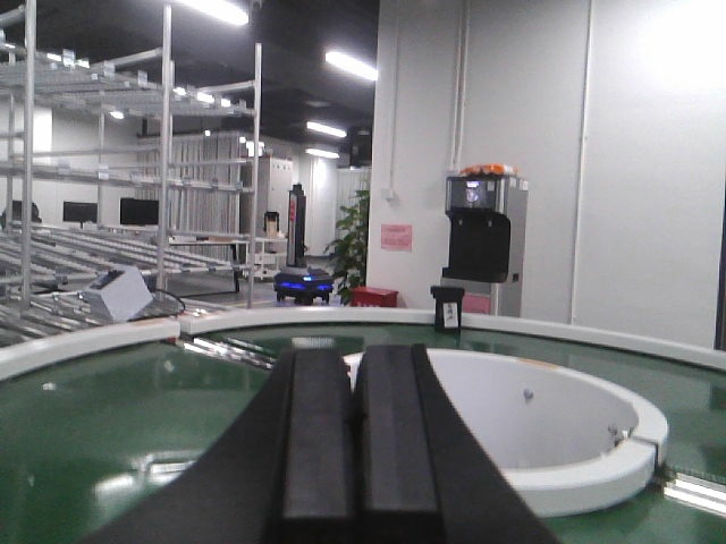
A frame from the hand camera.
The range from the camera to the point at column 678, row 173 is 317.8cm.
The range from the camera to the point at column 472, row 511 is 7.5cm.
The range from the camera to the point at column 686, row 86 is 312.7cm.
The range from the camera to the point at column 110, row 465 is 66.7cm.
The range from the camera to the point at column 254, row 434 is 9.2cm.
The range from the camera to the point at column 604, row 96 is 337.7cm.
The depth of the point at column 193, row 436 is 76.1cm.
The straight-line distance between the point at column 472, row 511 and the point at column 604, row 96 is 375.5cm.
